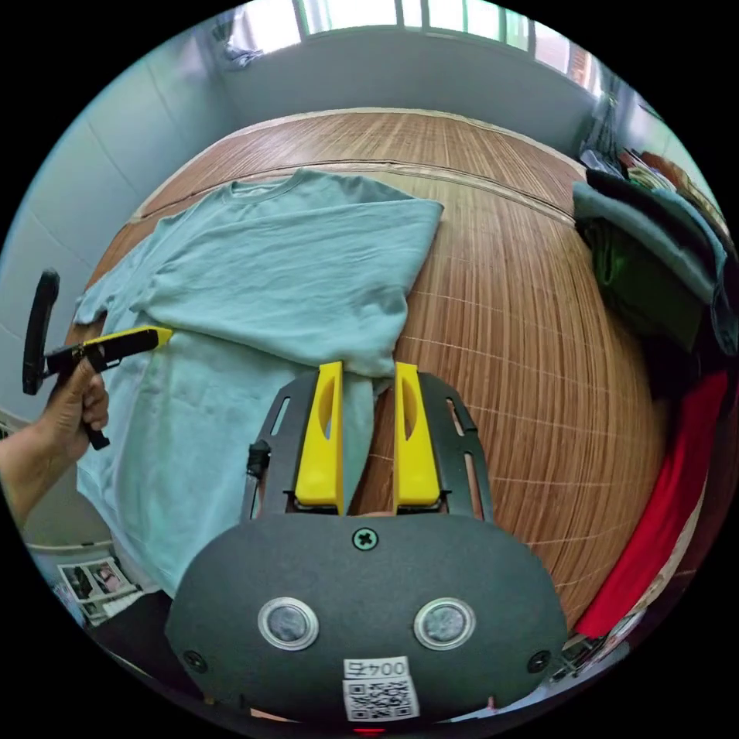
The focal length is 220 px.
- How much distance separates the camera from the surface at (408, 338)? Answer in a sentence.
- The range from the camera to the surface at (408, 338) is 20.3 centimeters.
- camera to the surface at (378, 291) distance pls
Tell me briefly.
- The surface at (378, 291) sits 19.6 centimeters from the camera.
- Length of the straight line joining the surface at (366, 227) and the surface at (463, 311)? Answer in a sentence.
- The surface at (463, 311) lies at a distance from the surface at (366, 227) of about 15.5 centimeters.
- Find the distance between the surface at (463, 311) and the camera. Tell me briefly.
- The depth of the surface at (463, 311) is 20.7 centimeters.
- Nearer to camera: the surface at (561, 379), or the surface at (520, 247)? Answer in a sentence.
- The surface at (561, 379) and the surface at (520, 247) differ in depth, and the closer of them is the surface at (561, 379).
